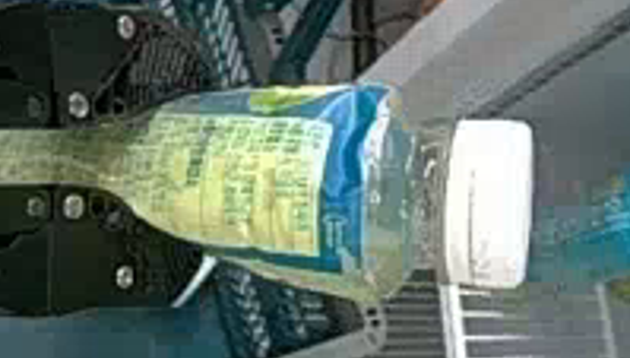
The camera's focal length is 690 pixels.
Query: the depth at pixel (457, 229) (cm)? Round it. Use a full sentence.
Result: Judging by eye, pixel (457, 229) is 15 cm from the camera.
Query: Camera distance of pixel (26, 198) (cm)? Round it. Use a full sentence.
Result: Measured from the camera, pixel (26, 198) is 15 cm away.
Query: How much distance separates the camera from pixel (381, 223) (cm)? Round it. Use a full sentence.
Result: The picture puts pixel (381, 223) at a depth of 15 cm.
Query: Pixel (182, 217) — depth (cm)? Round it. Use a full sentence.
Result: Looking through the camera, pixel (182, 217) is about 17 cm away.
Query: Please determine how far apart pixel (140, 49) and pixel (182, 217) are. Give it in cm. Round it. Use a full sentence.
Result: A string stretched from pixel (140, 49) to pixel (182, 217) would measure 4 cm.
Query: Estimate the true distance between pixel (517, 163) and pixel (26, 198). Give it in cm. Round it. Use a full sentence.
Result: The Euclidean distance from pixel (517, 163) to pixel (26, 198) measures 10 cm.
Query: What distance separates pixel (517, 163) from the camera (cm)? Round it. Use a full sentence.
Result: In this image, the depth of pixel (517, 163) is roughly 15 cm.
